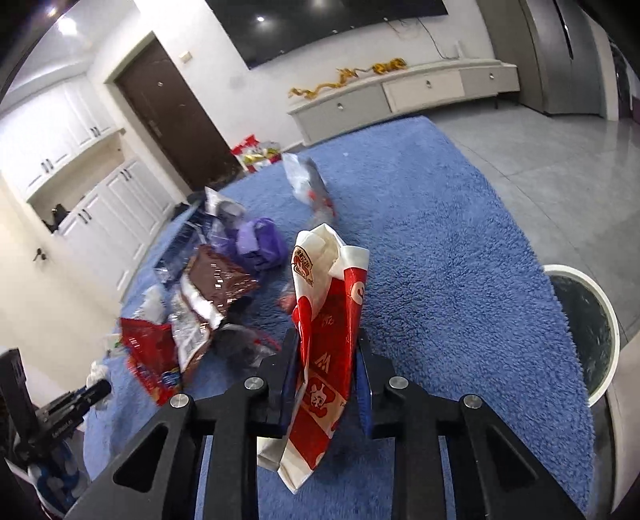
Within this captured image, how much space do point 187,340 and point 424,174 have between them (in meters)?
0.258

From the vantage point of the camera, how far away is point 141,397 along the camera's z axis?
0.642 ft

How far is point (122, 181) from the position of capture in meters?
1.707

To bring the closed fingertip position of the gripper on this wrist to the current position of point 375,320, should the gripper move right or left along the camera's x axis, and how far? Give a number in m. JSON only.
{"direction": "right", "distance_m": 0.031}

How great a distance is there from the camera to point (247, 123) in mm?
1607

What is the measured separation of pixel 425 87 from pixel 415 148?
5.070ft

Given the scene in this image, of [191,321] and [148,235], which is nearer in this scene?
[191,321]

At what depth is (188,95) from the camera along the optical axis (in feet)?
5.744

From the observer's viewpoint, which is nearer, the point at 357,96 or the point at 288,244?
the point at 288,244

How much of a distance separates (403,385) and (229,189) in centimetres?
48.2

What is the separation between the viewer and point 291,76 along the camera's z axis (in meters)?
1.349

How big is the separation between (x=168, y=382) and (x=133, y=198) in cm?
260.3

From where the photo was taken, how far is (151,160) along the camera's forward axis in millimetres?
2024

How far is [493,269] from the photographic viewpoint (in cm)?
13.2

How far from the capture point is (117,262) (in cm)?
157.0

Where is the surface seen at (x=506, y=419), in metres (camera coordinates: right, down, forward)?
(0.089, 0.072, 0.080)

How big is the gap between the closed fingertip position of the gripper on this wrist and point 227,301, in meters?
0.066

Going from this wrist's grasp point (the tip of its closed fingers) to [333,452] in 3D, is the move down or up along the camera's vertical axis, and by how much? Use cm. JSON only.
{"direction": "down", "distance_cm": 6.1}

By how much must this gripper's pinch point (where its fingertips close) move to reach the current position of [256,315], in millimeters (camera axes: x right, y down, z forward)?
(-58, -1, 68)

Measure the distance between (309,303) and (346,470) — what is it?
93 mm

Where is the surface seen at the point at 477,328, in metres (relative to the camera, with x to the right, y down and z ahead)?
(0.086, 0.031, 0.118)

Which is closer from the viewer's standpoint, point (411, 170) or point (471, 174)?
point (471, 174)

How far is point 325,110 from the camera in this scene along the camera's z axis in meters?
1.339

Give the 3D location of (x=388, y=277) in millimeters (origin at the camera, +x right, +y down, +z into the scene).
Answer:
(44, 3, 167)

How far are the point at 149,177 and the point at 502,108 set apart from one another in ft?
11.304

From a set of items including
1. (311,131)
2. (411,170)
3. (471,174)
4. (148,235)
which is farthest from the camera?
(148,235)

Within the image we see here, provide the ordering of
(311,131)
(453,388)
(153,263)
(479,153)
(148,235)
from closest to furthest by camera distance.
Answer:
(453,388) → (153,263) → (479,153) → (311,131) → (148,235)
